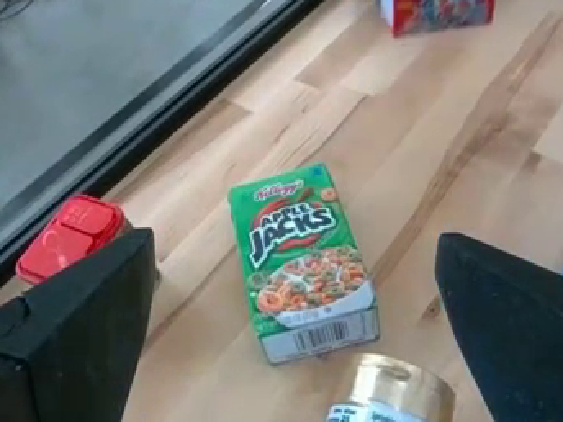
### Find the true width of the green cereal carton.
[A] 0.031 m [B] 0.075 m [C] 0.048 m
[B] 0.075 m

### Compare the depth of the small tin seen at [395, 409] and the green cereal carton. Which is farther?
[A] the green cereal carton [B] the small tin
[A] the green cereal carton

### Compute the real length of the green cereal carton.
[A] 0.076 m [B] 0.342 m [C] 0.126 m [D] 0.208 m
[C] 0.126 m

